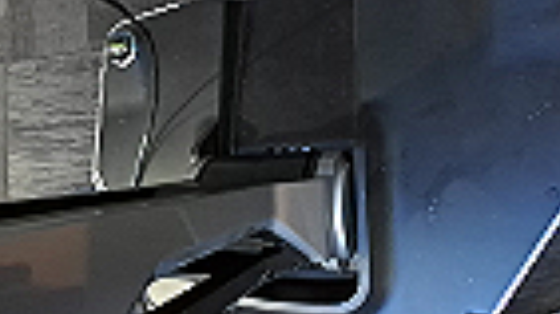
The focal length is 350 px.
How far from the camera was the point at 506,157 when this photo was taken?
0.343m

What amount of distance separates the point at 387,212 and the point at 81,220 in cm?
31.9

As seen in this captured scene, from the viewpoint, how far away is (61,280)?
11.0 cm

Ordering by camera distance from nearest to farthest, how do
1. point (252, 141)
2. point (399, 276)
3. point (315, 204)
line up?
point (315, 204) < point (399, 276) < point (252, 141)

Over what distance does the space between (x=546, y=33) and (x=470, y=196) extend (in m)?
0.182

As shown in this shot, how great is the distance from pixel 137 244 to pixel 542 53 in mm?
406

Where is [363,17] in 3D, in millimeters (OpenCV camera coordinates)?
(102, -170, 422)

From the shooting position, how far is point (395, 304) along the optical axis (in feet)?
1.177

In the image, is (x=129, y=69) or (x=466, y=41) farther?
(x=129, y=69)

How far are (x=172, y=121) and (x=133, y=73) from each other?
11.7cm

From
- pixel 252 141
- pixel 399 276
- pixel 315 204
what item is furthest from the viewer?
pixel 252 141

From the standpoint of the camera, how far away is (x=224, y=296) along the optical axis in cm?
19.7

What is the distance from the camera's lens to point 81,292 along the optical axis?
115 mm

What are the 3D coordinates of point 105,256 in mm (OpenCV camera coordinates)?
(-62, 35, 124)

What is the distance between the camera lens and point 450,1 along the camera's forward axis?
1.254 ft

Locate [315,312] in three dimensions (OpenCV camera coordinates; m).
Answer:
(0.039, 0.168, 0.372)

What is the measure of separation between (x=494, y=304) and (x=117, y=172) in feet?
1.715

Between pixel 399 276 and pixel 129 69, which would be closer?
pixel 399 276

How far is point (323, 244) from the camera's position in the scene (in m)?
0.302

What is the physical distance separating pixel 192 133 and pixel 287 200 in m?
0.279

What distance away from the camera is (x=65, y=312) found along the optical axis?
10.9 cm

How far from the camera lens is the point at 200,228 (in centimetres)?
17.0

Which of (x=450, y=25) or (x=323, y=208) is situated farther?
(x=450, y=25)
